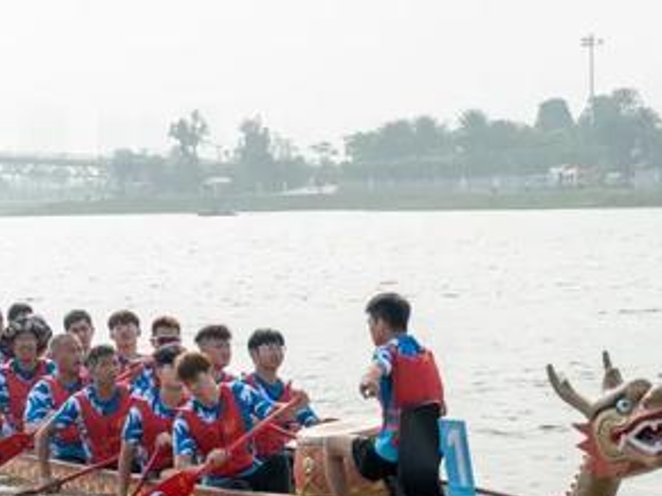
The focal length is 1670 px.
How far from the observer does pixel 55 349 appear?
58.1 ft

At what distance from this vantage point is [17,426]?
19416 millimetres

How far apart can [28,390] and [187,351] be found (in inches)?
178

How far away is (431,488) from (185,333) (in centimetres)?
3167

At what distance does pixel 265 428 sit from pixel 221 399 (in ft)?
1.67

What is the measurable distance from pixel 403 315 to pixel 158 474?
4174 mm

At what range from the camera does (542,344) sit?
3927 cm

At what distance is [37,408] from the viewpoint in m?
18.4

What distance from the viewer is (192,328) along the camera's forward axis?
153 ft

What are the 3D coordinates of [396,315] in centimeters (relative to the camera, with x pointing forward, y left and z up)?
(1310, -51, -52)

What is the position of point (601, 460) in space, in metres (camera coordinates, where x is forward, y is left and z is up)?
(11.92, -1.89, -1.49)

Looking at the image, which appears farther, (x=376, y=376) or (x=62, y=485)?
(x=62, y=485)

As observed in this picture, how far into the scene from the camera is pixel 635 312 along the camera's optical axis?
1844 inches

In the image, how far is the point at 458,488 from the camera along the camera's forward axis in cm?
1372

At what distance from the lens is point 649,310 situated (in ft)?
155

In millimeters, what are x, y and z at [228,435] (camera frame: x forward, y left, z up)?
(15727, 964, -1766)

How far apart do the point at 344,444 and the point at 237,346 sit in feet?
94.9

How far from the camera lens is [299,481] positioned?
14974mm

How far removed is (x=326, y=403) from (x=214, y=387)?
12.9 meters
